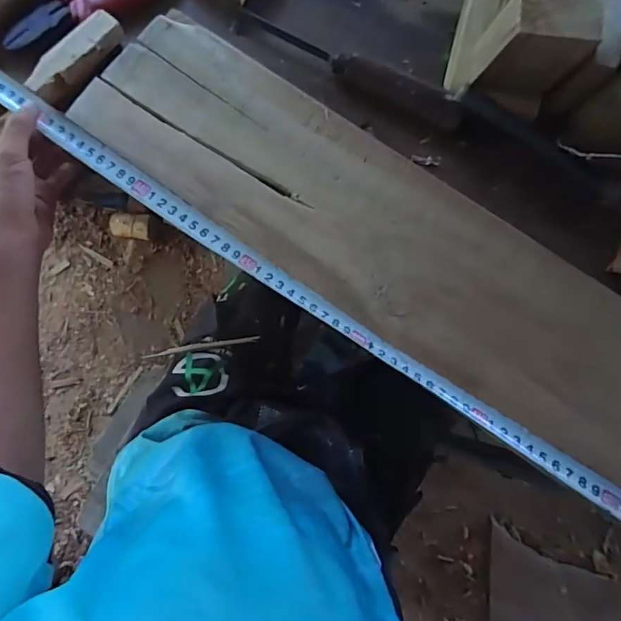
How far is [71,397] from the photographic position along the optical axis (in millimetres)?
1035

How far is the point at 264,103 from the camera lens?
370 millimetres

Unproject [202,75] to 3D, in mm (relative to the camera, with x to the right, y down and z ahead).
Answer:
(-89, -193, 361)

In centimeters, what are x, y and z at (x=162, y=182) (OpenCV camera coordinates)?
(-11.5, -9.9, 33.9)

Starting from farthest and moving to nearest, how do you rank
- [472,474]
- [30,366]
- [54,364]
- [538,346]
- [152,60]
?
[472,474], [54,364], [538,346], [152,60], [30,366]

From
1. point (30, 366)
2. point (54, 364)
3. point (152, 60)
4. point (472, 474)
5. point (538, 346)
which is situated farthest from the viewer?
point (472, 474)

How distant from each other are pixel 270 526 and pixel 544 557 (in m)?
1.088

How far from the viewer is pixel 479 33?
1.349ft

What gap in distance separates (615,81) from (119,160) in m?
0.401

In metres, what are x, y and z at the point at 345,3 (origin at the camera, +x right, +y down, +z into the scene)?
(0.031, -0.287, 0.420)

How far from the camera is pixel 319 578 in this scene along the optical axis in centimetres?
28.5

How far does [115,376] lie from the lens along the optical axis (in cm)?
105.7

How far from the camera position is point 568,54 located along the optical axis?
372mm

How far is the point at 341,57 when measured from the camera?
392 mm

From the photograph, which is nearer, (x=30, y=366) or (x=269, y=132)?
(x=30, y=366)

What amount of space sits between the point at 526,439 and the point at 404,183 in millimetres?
211

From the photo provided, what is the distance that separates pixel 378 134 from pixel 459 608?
1121mm

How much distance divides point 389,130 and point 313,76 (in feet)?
0.273

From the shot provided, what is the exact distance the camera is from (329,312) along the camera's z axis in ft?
1.141

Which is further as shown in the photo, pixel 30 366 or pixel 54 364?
pixel 54 364

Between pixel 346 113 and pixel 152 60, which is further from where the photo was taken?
pixel 346 113

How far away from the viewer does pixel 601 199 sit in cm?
41.3

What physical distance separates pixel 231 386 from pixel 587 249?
37.0cm
